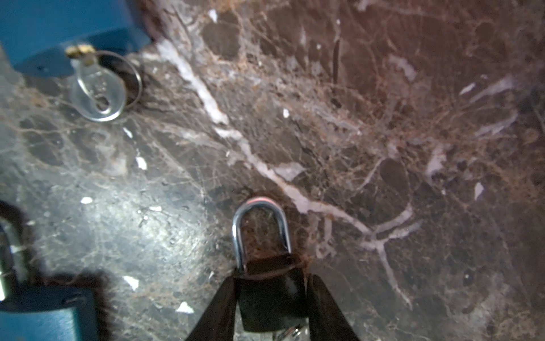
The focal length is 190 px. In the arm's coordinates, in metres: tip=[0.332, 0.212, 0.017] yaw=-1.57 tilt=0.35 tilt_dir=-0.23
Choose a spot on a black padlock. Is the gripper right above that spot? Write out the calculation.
Black padlock: pixel (270, 295)
Where the gripper would land: (267, 286)
Gap right in the image ~ 0.000 m
Gap up in the image ~ 0.003 m
Image right, in the arm's axes = (cos(yaw), sin(yaw)) = (cos(-1.57), sin(-1.57)) = (0.001, -1.000)
Image up, in the arm's axes = (-sin(yaw), cos(yaw)) = (1.000, 0.001)
Move = gap right * image right + gap up * image up = 0.000 * (0.001, -1.000) + 0.003 * (1.000, 0.001) = (0.003, 0.000) m
Goal = tip + move = (0.332, 0.212) + (0.003, 0.000) = (0.335, 0.212) m
Distance to move = sqrt(0.003**2 + 0.000**2) = 0.003 m
Lined up (within 0.02 m)? 0.003 < 0.02, so yes
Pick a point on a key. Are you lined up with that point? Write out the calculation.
Key: pixel (97, 88)
Where the gripper would land: (267, 286)
Gap right in the image ~ -0.062 m
Gap up in the image ~ 0.083 m
Image right, in the arm's axes = (cos(yaw), sin(yaw)) = (cos(-1.57), sin(-1.57)) = (0.001, -1.000)
Image up, in the arm's axes = (-sin(yaw), cos(yaw)) = (1.000, 0.001)
Move = gap right * image right + gap up * image up = -0.062 * (0.001, -1.000) + 0.083 * (1.000, 0.001) = (0.083, 0.062) m
Goal = tip + move = (0.332, 0.212) + (0.083, 0.062) = (0.415, 0.274) m
Distance to move = sqrt(0.083**2 + 0.062**2) = 0.104 m
Lined up (within 0.02 m)? 0.104 >= 0.02, so no
